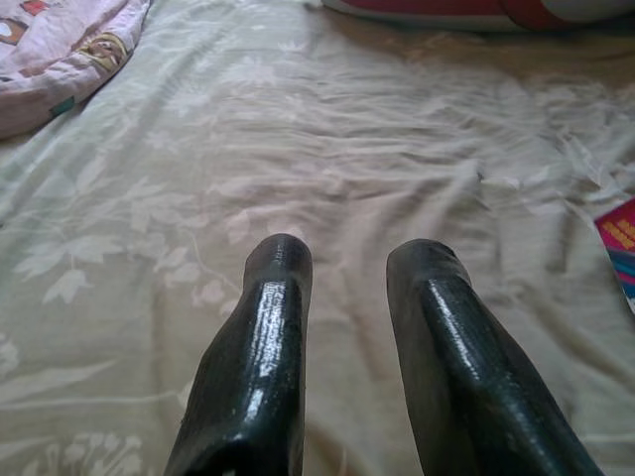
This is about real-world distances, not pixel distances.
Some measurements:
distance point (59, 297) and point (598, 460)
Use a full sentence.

The real-world distance between point (59, 297) and point (598, 460) is approximately 38.0 cm.

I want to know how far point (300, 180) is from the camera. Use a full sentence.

Point (300, 180) is at a depth of 40.2 cm.

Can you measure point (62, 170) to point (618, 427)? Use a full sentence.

The Euclidean distance from point (62, 170) to point (618, 427) measures 50.4 cm.

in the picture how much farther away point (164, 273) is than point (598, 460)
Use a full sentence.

Seen from the camera, point (164, 273) lies further off than point (598, 460) by about 7.5 cm.

